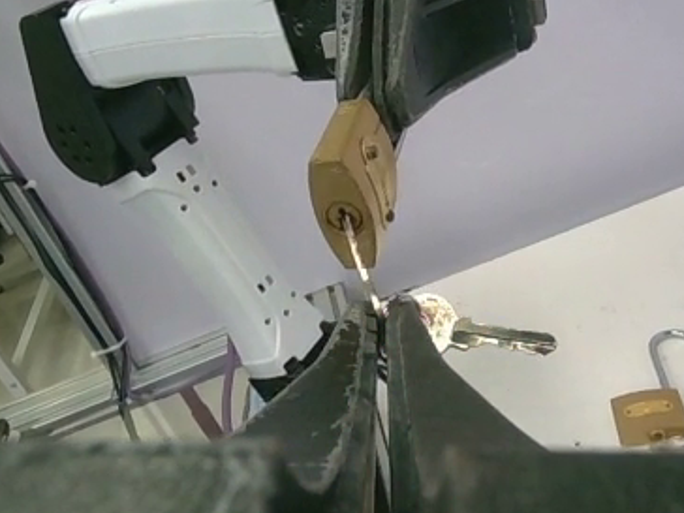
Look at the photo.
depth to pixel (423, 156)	0.891m
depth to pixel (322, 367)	0.107m
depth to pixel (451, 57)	0.212m
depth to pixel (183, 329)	0.957m
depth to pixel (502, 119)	0.880m
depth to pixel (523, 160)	0.911m
